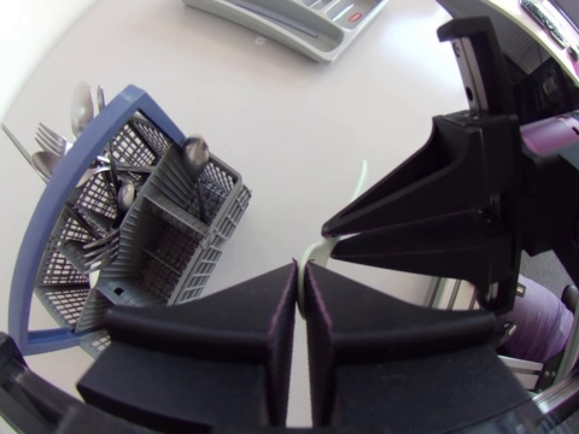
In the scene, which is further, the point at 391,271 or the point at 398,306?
the point at 391,271

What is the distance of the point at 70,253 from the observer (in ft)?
0.693

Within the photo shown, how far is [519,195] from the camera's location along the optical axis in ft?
0.284

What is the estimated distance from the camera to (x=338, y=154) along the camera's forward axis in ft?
1.197

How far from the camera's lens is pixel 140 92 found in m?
0.136

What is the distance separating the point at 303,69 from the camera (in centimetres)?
38.5

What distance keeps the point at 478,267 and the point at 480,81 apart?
3.32 inches

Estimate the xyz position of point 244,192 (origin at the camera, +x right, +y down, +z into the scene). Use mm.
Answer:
(-41, -22, 247)

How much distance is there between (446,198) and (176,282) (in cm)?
29.5

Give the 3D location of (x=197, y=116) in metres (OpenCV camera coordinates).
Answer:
(-0.133, -0.141, 0.355)

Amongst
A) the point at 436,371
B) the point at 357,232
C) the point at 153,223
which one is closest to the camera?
the point at 436,371

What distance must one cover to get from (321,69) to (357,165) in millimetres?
172

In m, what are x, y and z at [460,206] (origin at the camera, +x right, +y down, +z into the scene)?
(0.068, -0.003, 0.094)

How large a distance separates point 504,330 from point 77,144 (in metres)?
0.492

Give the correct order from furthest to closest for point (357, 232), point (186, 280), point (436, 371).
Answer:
1. point (186, 280)
2. point (357, 232)
3. point (436, 371)

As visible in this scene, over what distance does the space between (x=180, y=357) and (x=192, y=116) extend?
37.5cm

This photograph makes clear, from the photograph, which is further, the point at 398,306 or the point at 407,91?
the point at 407,91

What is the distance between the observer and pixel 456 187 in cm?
9.0

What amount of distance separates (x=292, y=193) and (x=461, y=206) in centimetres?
26.5

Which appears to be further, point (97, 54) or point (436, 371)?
point (97, 54)

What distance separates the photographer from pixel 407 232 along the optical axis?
12.1 cm

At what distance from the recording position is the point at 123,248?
0.221m

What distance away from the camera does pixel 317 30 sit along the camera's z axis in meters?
0.391
